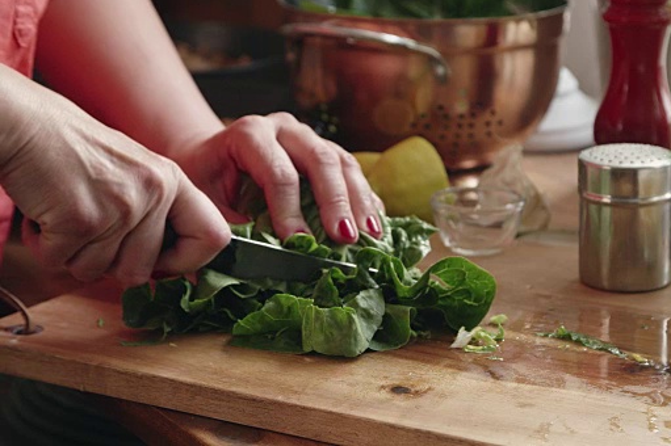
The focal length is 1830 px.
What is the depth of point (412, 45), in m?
1.403
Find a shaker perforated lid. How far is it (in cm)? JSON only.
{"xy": [627, 173], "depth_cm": 121.8}
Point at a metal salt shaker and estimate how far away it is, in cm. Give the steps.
Position in the image: (627, 217)
Edge pixels: (627, 143), (627, 291)
Size in the image = 291 - 143 = 148 px
True size ~ 10.0 cm
Depth = focal length * true size / size in the image = 1830 * 10.0 / 148 = 123.6 cm
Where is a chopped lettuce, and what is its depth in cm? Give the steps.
Position in the image: (324, 295)
Edge pixels: (122, 308), (495, 282)
Size in the image = sqrt((495 - 122)**2 + (308 - 282)**2) = 374 px
True size ~ 23.4 cm
Depth = focal length * true size / size in the image = 1830 * 23.4 / 374 = 114.5 cm
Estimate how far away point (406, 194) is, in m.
1.361
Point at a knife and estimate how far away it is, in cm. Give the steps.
Position in the image: (271, 263)
Edge pixels: (214, 257), (355, 269)
Size in the image = sqrt((355 - 214)**2 + (269 - 257)**2) = 142 px
True size ~ 9.0 cm
Depth = focal length * true size / size in the image = 1830 * 9.0 / 142 = 116.0 cm
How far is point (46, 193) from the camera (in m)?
1.075
